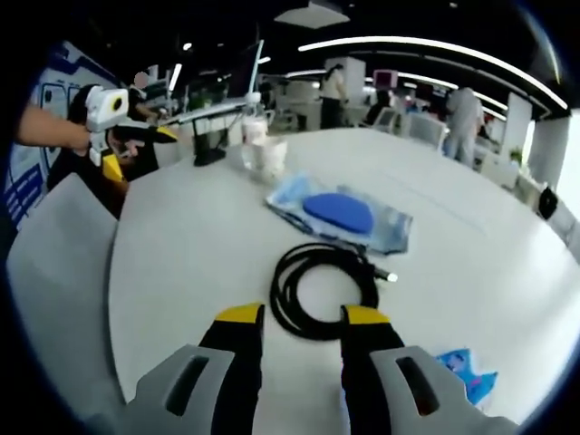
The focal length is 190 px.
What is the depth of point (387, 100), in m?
2.167
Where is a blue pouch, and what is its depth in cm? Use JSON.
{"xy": [340, 214], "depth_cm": 27.0}
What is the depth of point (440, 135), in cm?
147.2
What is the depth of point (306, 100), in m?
4.146
